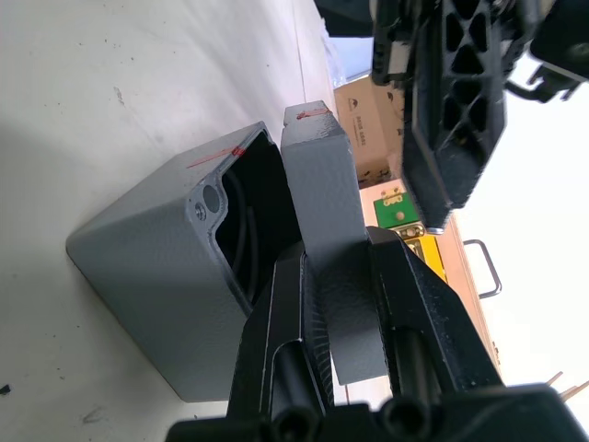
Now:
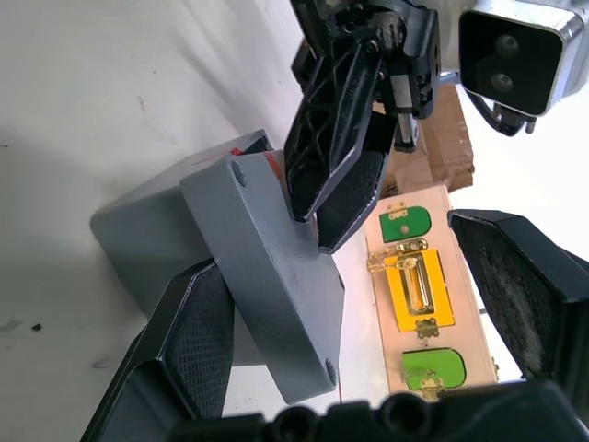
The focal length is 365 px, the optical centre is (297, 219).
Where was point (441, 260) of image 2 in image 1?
[439, 246]
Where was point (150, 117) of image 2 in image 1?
[131, 113]
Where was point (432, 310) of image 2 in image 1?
hidden
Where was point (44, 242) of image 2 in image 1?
[10, 280]
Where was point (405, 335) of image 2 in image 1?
hidden
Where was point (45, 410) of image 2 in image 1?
out of view
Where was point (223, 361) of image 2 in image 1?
on the gripper
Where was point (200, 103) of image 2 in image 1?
[186, 94]
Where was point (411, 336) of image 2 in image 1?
hidden
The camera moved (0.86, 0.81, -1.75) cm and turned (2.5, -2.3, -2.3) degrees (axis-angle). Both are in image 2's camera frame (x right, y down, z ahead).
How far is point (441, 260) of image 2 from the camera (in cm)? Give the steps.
Match in image 1: (439, 246)
Lens distortion: small
Corrected for the turn = (439, 246) rotated by (-2.5, 2.3, 2.3) degrees = (455, 269)
Disparity in x = 455 − 441 = 14 px
Pixels from centre = 455 − 297 = 158 px
Depth = (focal length × move right − pixels from centre × move ahead) ÷ disparity = (365 × 0.86 − 158 × (-1.75)) ÷ 14 = (313.9 − (-276.5)) ÷ 14 = 590.4 ÷ 14 = 42.2 cm
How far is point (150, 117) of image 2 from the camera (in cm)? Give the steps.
Match in image 1: (131, 113)
Lens distortion: small
Corrected for the turn = (131, 113) rotated by (-2.5, 2.3, 2.3) degrees = (154, 126)
Disparity in y = 126 − 117 = 9 px, too small to triangulate
Depth ≈ 15.3 cm
